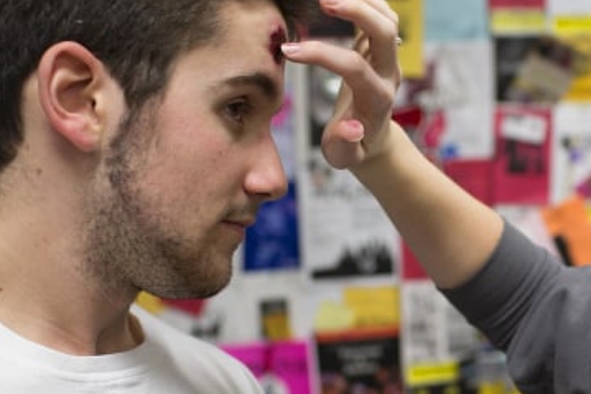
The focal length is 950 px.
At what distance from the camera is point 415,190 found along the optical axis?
117cm

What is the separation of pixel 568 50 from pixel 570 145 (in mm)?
217

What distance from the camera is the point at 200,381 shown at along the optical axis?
3.82 ft

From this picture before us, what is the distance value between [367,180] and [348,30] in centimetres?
97

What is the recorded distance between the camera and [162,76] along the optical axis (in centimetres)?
104

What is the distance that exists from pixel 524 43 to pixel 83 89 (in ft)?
4.37

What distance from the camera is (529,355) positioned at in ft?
3.79

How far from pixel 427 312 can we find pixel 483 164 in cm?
36

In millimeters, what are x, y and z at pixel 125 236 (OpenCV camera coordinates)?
(-181, 44, 1059)

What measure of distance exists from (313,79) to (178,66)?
1098 millimetres

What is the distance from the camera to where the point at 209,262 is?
1084mm

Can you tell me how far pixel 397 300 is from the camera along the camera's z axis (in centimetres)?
214

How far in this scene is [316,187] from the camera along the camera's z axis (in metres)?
2.13

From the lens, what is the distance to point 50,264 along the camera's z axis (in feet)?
3.46

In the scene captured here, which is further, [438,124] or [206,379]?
[438,124]

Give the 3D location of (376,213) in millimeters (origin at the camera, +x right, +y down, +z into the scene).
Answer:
(181, 37, 2133)

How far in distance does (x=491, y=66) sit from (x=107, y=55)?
4.14 ft

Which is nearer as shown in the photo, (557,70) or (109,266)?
(109,266)

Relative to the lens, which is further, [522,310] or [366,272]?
[366,272]

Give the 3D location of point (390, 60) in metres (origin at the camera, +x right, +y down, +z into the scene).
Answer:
(0.11, -0.16, 1.10)

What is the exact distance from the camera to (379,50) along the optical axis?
109 centimetres
